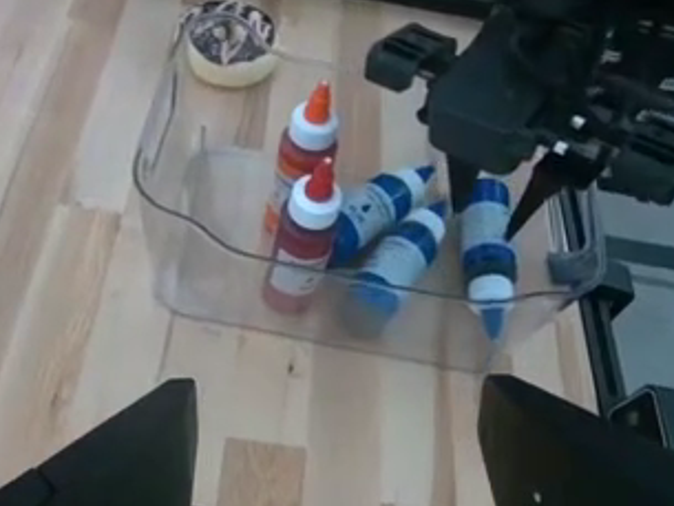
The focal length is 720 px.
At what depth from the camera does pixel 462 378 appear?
0.46 meters

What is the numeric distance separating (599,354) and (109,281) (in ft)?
1.07

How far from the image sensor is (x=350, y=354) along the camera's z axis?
0.45m

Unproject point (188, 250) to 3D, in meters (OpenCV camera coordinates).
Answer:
(-0.081, -0.001, 0.387)

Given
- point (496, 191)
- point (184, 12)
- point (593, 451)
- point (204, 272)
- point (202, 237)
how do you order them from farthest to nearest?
point (184, 12)
point (496, 191)
point (204, 272)
point (202, 237)
point (593, 451)

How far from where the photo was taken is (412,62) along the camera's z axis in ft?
1.34

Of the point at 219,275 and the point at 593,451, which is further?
the point at 219,275

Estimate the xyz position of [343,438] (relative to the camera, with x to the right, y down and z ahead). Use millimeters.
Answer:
(3, 108, 413)

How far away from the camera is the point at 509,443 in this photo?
97 mm

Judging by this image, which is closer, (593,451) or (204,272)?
(593,451)

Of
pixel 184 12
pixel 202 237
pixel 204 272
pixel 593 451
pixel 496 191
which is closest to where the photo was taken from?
pixel 593 451

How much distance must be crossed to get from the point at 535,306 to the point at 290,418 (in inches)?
5.95

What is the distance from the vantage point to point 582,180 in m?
0.38

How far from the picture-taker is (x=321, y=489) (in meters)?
0.39

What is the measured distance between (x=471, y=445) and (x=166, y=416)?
0.37 meters

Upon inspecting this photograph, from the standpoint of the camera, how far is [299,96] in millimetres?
583

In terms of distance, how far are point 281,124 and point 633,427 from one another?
1.059 feet

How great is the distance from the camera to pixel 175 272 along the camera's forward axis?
1.354 feet

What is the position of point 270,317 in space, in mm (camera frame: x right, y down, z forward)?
(-40, 38, 423)

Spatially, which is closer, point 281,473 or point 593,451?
point 593,451

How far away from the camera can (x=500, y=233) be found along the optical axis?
1.584 ft

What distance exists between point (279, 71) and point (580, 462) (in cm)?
54.8
